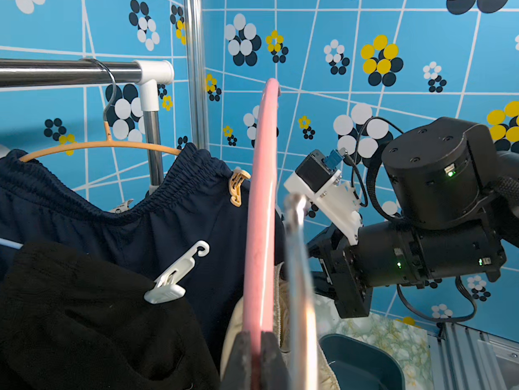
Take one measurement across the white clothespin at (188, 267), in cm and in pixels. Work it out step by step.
Actual size ≈ 6.8 cm
Opposite edges: (153, 303), (209, 247)
Apparent size = √((209 − 153)² + (303 − 247)²) = 79 px
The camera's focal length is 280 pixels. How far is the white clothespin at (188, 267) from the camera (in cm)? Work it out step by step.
Distance from the camera = focal length × actual size / apparent size = 280 × 6.8 / 79 = 24.1 cm
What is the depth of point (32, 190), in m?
0.326
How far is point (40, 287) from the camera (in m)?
0.216
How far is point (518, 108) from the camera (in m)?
0.526
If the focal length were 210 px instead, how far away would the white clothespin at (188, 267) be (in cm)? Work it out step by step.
Distance from the camera = focal length × actual size / apparent size = 210 × 6.8 / 79 = 18.1 cm
